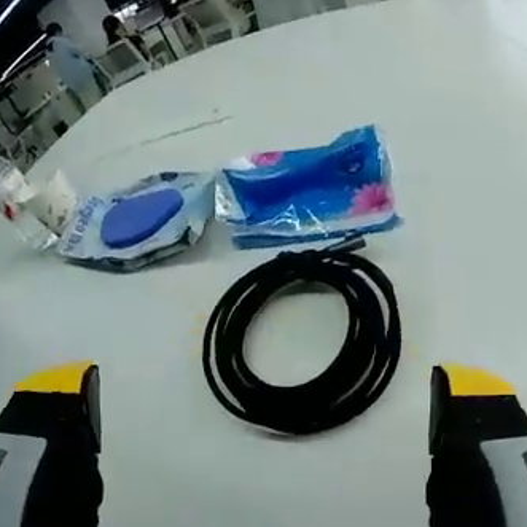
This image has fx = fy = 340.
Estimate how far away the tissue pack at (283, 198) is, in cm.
26.6
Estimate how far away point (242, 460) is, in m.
0.142
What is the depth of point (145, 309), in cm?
25.0
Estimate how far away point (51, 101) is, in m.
4.099
